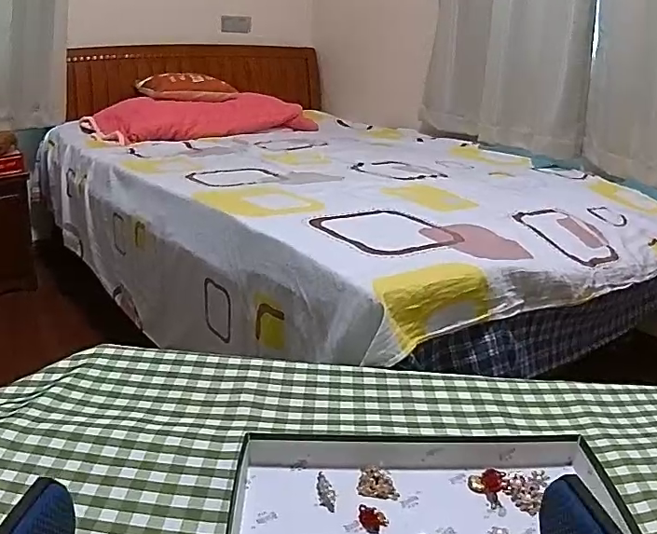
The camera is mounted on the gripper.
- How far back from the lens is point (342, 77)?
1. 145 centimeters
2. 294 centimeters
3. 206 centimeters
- 2
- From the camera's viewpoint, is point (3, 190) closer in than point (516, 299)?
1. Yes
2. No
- 2
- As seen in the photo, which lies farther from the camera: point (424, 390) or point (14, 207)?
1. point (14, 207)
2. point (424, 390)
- 1
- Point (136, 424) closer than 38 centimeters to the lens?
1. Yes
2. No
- 2
